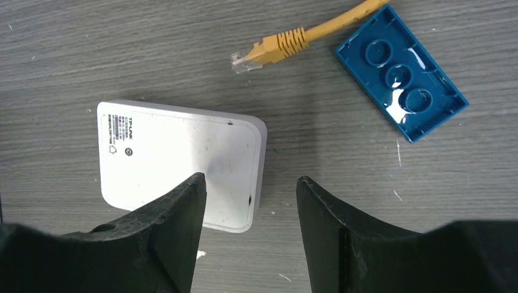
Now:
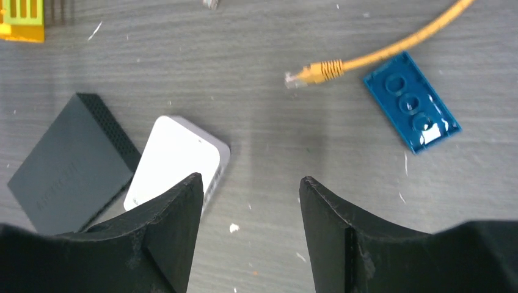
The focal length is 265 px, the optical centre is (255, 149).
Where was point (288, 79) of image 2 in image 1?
[236, 62]
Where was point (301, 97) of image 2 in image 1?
[257, 83]
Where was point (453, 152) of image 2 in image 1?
[456, 132]
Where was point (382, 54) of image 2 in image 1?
[357, 13]
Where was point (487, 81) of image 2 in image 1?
[494, 34]
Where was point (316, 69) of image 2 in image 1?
[271, 45]
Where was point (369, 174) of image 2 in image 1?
[355, 171]
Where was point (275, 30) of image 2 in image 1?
out of view
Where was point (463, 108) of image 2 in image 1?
[465, 74]
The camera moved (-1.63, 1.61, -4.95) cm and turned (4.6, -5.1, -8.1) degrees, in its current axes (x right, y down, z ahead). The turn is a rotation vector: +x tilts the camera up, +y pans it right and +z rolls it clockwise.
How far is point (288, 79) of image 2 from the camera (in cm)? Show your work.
Same point in image 1: (236, 62)
Lens distortion: small
With the camera's turn undone = (236, 62) rotated by (-4.6, 5.1, 8.1) degrees = (270, 85)
Shift in x = 270 - 288 = -18 px
Pixels from centre = 270 - 255 = 15 px
Depth = (focal length · move right - pixels from centre · move ahead) / shift = (265 · (-1.63) - 15 · (-4.95)) / (-18) = (-431.95 - (-74.25)) / (-18) = -357.7 / (-18) = 19.9 cm
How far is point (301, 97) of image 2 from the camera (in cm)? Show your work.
Same point in image 1: (257, 83)
Lens distortion: small
With the camera's turn undone = (257, 83) rotated by (-4.6, 5.1, 8.1) degrees = (288, 107)
Shift in x = 288 - 301 = -13 px
Pixels from centre = 288 - 255 = 33 px
Depth = (focal length · move right - pixels from centre · move ahead) / shift = (265 · (-1.63) - 33 · (-4.95)) / (-13) = (-431.95 - (-163.35)) / (-13) = -268.6 / (-13) = 20.7 cm
